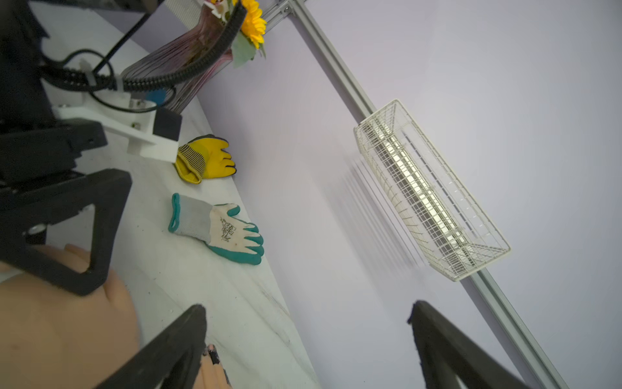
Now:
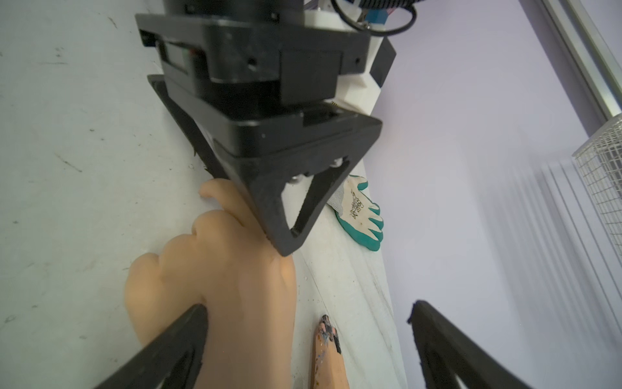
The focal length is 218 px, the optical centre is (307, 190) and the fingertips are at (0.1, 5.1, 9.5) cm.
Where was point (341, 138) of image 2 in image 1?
[72, 194]
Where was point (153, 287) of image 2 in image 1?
out of view
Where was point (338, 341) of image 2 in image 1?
[217, 355]
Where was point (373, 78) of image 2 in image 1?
[161, 136]
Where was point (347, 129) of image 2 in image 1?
[77, 187]
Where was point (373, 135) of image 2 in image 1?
[122, 184]
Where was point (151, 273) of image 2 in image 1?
out of view
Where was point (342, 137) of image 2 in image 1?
[73, 193]
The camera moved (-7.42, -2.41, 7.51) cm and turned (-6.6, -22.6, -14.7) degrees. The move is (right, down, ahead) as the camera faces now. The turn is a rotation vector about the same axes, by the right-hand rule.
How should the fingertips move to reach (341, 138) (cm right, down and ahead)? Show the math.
Match in image 1: (72, 194)
Lens distortion: small
Corrected for the turn = (72, 194) rotated by (6.6, 22.6, 14.7) degrees = (212, 135)
Disparity in x = 212 - 341 = -129 px
Pixels from centre = 212 - 307 = -95 px
Depth = (focal length * move right - pixels from centre * move ahead) / disparity = (218 * (-7.42) - (-95) * 7.51) / (-129) = (-1617.56 - (-713.45)) / (-129) = -904.11 / (-129) = 7.0 cm
Right of the camera ≈ 1.1 cm
Down from the camera ≈ -1.5 cm
From the fingertips = (right, down, depth) - fingertips = (1.1, -1.5, 7.0) - (0.1, 5.1, 9.5) = (1.0, -6.6, -2.5) cm
Between the fingers? no
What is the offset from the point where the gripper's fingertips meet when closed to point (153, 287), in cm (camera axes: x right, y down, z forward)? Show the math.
Match in image 1: out of view, so can't triangulate
Estimated depth ≈ 11.4 cm
Right of the camera ≈ -8.1 cm
Down from the camera ≈ 4.8 cm
From the fingertips = (right, down, depth) - fingertips = (-8.1, 4.8, 11.4) - (0.1, 5.1, 9.5) = (-8.2, -0.3, 1.9) cm
Between the fingers? no
